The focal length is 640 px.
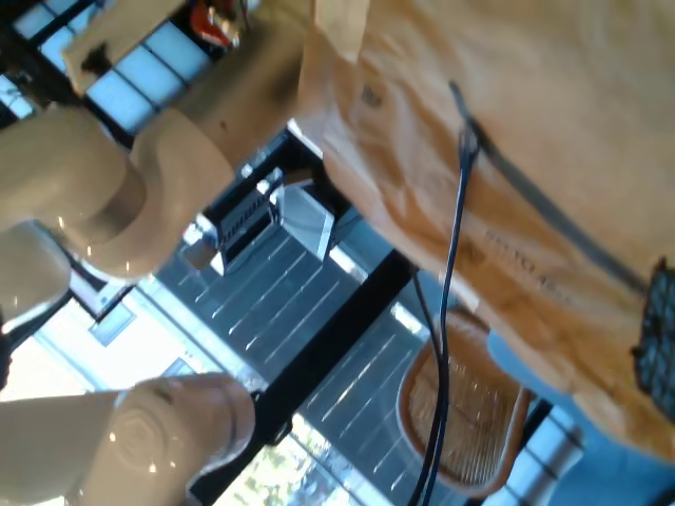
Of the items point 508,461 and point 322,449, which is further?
point 322,449

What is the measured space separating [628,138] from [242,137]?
36.8 cm

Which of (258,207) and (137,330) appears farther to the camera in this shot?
(137,330)

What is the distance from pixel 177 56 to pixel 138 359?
1893 millimetres

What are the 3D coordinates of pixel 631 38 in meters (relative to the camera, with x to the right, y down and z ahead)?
(0.145, -0.107, 0.317)

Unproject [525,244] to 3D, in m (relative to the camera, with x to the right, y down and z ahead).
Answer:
(0.148, -0.010, 0.502)

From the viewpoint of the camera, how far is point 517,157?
0.443 metres

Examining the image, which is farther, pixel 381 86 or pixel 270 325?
pixel 270 325

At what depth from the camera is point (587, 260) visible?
0.471m

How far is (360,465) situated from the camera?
3432mm

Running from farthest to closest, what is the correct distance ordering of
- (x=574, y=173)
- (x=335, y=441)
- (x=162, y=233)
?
(x=335, y=441) → (x=162, y=233) → (x=574, y=173)

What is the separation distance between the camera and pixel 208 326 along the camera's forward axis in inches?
139.26

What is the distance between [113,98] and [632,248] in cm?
232.4

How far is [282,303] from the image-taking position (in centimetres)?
356.1

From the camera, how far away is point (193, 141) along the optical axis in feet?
1.983

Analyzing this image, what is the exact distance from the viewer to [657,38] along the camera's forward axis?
30.6 centimetres

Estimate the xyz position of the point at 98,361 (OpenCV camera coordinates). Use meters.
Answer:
(-1.367, 0.602, 3.738)

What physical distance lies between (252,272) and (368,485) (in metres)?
1.307

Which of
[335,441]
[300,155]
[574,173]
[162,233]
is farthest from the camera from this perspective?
[335,441]

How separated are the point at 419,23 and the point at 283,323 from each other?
318.1 centimetres

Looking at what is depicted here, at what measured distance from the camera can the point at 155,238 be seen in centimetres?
61.8

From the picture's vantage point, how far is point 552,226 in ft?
1.543

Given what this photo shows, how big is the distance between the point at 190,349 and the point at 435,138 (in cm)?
334.4
